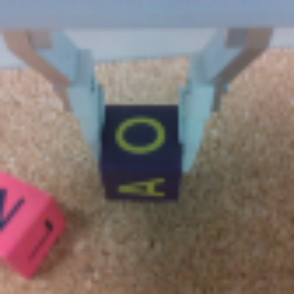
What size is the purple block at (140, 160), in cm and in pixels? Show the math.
Real size: about 5.0 cm
Edge pixels: (140, 106), (140, 197)
Apparent size = 197 - 106 = 91 px
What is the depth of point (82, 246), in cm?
20.3
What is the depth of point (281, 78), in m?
0.272
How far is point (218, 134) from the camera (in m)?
0.244
